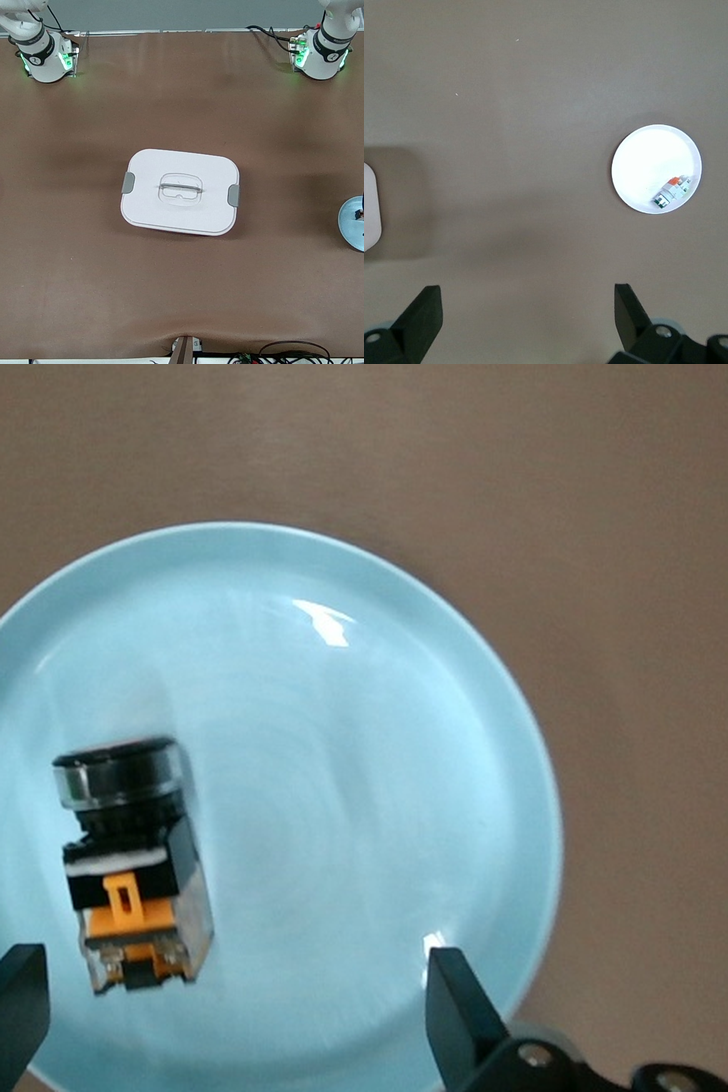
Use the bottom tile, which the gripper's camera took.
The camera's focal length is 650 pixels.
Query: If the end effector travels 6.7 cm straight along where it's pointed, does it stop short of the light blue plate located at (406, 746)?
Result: no
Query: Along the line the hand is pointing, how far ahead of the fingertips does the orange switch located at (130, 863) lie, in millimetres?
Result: 8 mm
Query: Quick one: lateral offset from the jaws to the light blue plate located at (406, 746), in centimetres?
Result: right by 4.9 cm
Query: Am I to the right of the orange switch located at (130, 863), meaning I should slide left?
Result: yes
